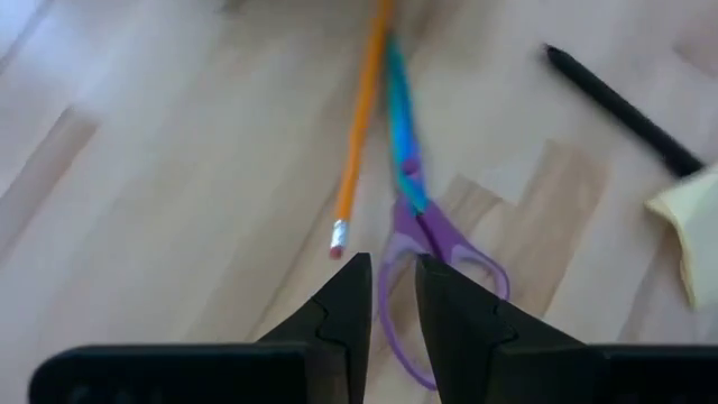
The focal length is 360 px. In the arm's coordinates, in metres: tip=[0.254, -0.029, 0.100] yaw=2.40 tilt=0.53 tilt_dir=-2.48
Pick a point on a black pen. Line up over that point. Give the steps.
Black pen: pixel (681, 162)
Where the gripper would land: (363, 269)
Error right in the picture ≈ 0.192 m
Error up in the picture ≈ 0.064 m
Picture right, in the arm's axes = (cos(yaw), sin(yaw)) = (cos(2.40), sin(2.40)) = (-0.737, 0.675)
Picture up, in the arm's axes = (-sin(yaw), cos(yaw)) = (-0.675, -0.737)
Move = error right · picture right + error up · picture up = 0.192 · (-0.737, 0.675) + 0.064 · (-0.675, -0.737) = (-0.185, 0.082) m
Goal = tip + move = (0.254, -0.029) + (-0.185, 0.082) = (0.069, 0.053) m
Distance to move = √((-0.185)² + 0.082²) = 0.202 m
Lined up to begin with (within 0.02 m)? 0.202 ≥ 0.02, so no
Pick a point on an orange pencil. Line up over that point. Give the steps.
Orange pencil: pixel (379, 23)
Where the gripper would land: (363, 269)
Error right in the picture ≈ 0.009 m
Error up in the picture ≈ 0.151 m
Picture right, in the arm's axes = (cos(yaw), sin(yaw)) = (cos(2.40), sin(2.40)) = (-0.737, 0.675)
Picture up, in the arm's axes = (-sin(yaw), cos(yaw)) = (-0.675, -0.737)
Move = error right · picture right + error up · picture up = 0.009 · (-0.737, 0.675) + 0.151 · (-0.675, -0.737) = (-0.109, -0.105) m
Goal = tip + move = (0.254, -0.029) + (-0.109, -0.105) = (0.145, -0.134) m
Distance to move = √((-0.109)² + (-0.105)²) = 0.151 m
Lined up to begin with (within 0.02 m)? 0.151 ≥ 0.02, so no
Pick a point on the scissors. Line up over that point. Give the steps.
Scissors: pixel (424, 235)
Where the gripper would land: (363, 269)
Error right in the picture ≈ 0.034 m
Error up in the picture ≈ 0.019 m
Picture right, in the arm's axes = (cos(yaw), sin(yaw)) = (cos(2.40), sin(2.40)) = (-0.737, 0.675)
Picture up, in the arm's axes = (-sin(yaw), cos(yaw)) = (-0.675, -0.737)
Move = error right · picture right + error up · picture up = 0.034 · (-0.737, 0.675) + 0.019 · (-0.675, -0.737) = (-0.038, 0.009) m
Goal = tip + move = (0.254, -0.029) + (-0.038, 0.009) = (0.216, -0.020) m
Distance to move = √((-0.038)² + 0.009²) = 0.039 m
Lined up to begin with (within 0.02 m)? 0.039 ≥ 0.02, so no
